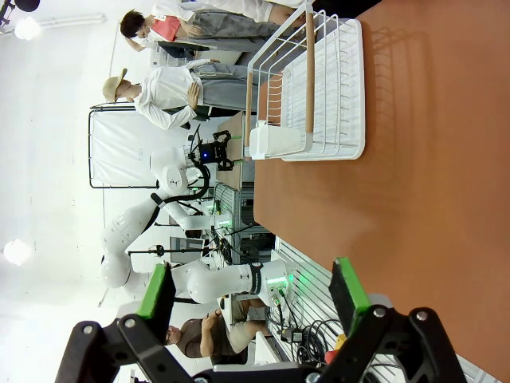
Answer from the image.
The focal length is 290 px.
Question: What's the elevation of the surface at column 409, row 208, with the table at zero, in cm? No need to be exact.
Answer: 0

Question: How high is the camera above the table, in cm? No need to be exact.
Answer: 37

